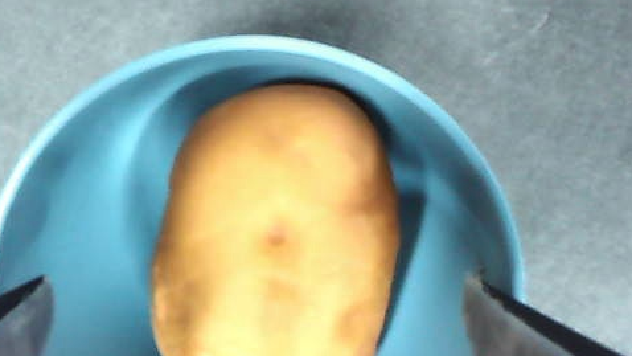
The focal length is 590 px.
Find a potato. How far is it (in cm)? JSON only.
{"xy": [274, 258], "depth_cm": 12.7}
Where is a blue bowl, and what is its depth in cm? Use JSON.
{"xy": [85, 192], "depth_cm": 15.4}
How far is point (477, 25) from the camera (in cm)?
18.0
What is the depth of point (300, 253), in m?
0.127
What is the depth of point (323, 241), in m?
0.127
